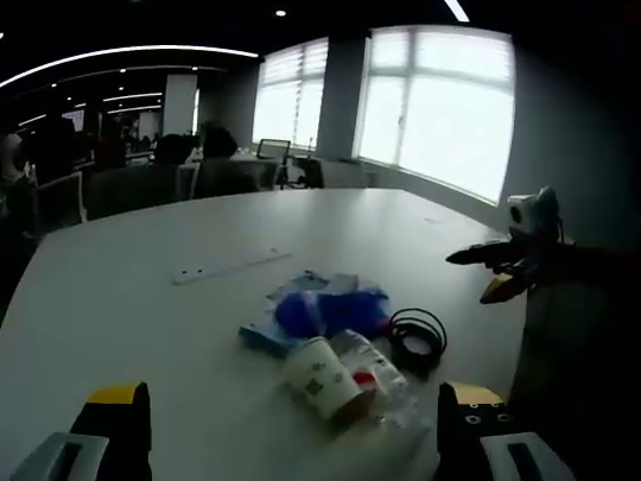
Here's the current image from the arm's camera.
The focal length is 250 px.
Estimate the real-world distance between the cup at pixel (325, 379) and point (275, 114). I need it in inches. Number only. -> 164.7
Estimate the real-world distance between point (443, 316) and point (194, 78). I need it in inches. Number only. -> 234.7
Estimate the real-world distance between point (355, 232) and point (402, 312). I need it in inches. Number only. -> 13.8
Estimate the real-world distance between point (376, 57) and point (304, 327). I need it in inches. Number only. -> 118.9
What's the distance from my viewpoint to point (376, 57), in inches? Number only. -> 89.3
